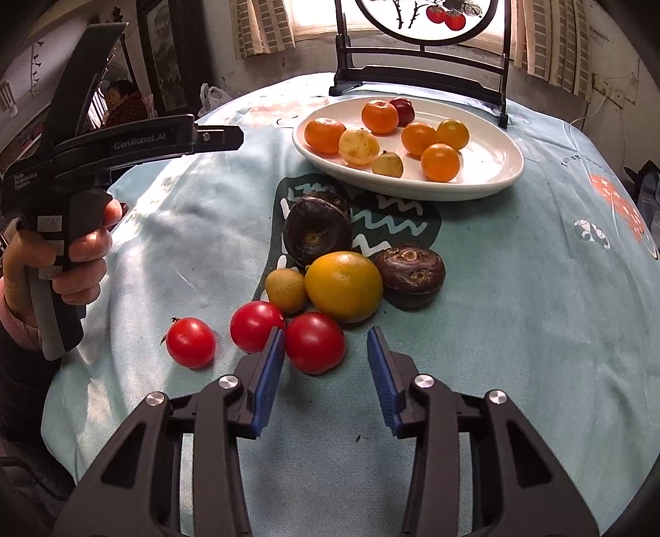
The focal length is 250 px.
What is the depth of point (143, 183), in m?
0.31
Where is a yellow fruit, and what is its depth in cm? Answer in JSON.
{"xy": [342, 282], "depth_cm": 12.4}
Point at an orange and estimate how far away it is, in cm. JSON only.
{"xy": [441, 162], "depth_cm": 18.5}
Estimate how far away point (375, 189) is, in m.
0.18
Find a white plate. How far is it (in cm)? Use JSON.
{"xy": [491, 161], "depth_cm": 22.5}
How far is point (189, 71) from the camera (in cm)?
100.1
